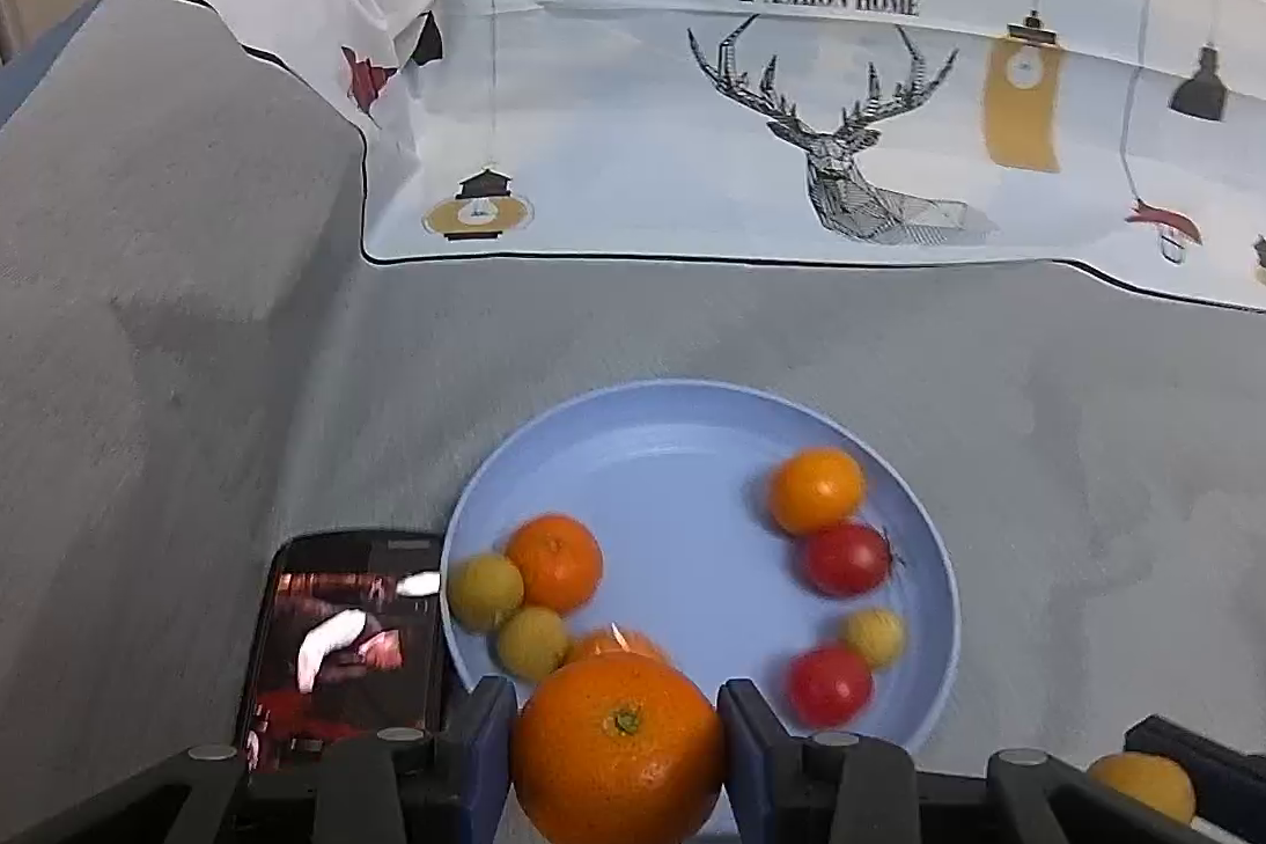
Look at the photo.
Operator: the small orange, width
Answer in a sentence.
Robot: From the image, the width of the small orange is estimated at 3.1 centimeters.
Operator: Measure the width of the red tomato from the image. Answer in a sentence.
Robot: For the red tomato, the width is 3.7 centimeters.
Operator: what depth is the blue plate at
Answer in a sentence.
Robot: The range from the camera to the blue plate is 36.2 centimeters.
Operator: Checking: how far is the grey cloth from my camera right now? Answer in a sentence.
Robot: Along the camera's viewing axis, the grey cloth is 37.7 centimeters out.
